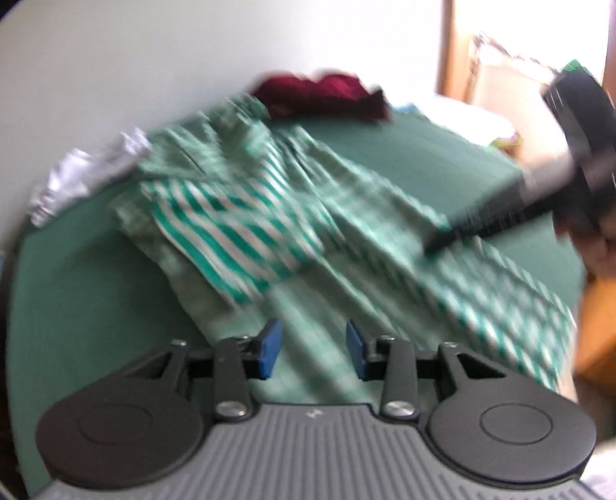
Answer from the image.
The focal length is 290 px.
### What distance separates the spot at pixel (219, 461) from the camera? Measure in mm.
43

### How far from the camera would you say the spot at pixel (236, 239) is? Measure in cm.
23.6

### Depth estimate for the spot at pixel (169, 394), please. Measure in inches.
2.4

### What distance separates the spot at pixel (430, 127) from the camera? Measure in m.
0.491

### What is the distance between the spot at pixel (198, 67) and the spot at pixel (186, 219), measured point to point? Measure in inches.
21.5

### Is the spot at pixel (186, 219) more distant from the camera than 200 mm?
yep

